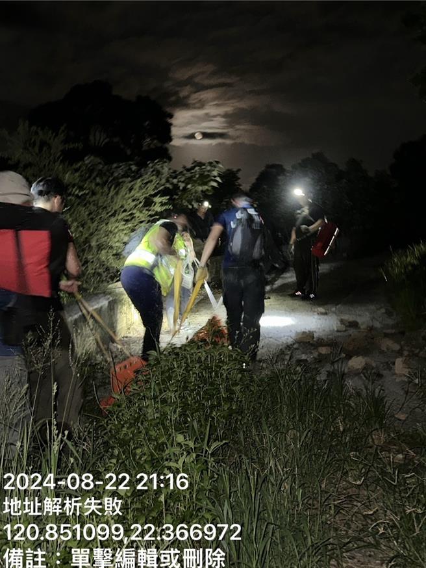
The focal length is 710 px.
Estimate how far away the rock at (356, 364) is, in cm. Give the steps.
Edges: (347, 363), (366, 363)
True size ≈ 17.6 cm
Size in the image = 366 − 347 = 19 px
Depth = focal length × true size / size in the image = 710 × 17.6 / 19 = 657.7 cm
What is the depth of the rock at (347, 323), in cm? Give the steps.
Edges: (339, 323), (359, 323)
True size ≈ 26.8 cm
Size in the image = 359 − 339 = 20 px
Depth = focal length × true size / size in the image = 710 × 26.8 / 20 = 951.4 cm
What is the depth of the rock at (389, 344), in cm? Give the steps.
Edges: (378, 340), (399, 351)
True size ≈ 24.8 cm
Size in the image = √((399 − 378)² + (351 − 340)²) = 24 px
Depth = focal length × true size / size in the image = 710 × 24.8 / 24 = 733.7 cm
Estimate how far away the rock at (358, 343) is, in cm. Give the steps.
Edges: (343, 343), (369, 343)
True size ≈ 28.1 cm
Size in the image = 369 − 343 = 26 px
Depth = focal length × true size / size in the image = 710 × 28.1 / 26 = 767.3 cm
